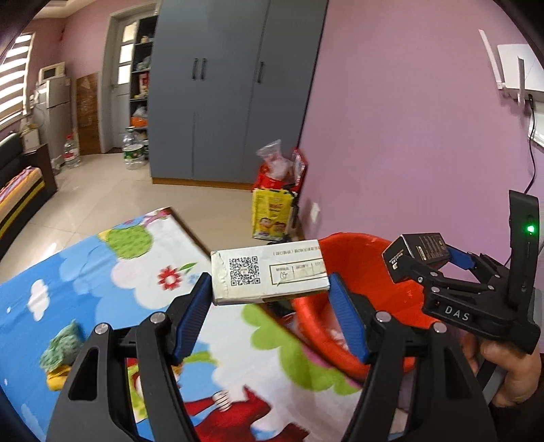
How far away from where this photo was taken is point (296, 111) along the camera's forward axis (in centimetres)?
137.1

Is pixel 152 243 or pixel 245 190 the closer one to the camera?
pixel 152 243

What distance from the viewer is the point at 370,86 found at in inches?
22.54

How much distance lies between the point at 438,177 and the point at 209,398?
21.16 inches

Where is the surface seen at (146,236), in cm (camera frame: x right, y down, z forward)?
(-22.4, 2.4, 32.9)

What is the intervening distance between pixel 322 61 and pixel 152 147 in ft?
4.67

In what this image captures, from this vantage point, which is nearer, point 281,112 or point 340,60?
point 340,60

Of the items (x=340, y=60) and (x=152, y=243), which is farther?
(x=340, y=60)

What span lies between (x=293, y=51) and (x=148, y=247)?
4.919 ft

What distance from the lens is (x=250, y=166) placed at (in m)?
1.61

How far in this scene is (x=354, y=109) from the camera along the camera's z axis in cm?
70.8

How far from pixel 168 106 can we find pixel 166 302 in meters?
1.52

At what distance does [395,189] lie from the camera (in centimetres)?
48.4

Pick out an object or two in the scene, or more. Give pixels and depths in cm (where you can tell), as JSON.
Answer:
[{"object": "cartoon-print table cover", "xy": [101, 272], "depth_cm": 24.8}, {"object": "grey wardrobe", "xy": [231, 88], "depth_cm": 122.6}, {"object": "black box", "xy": [412, 253], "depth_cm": 16.5}, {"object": "green-white crumpled wrapper", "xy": [63, 346]}, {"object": "yellow scrap", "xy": [57, 377]}, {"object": "yellow bag", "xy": [272, 212], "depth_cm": 116.1}]

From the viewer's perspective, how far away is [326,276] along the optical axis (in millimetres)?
113

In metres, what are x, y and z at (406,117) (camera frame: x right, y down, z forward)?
(0.363, -0.286, 0.420)

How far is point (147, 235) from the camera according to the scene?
33.3 centimetres

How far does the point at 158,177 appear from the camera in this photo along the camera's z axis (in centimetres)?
158.5
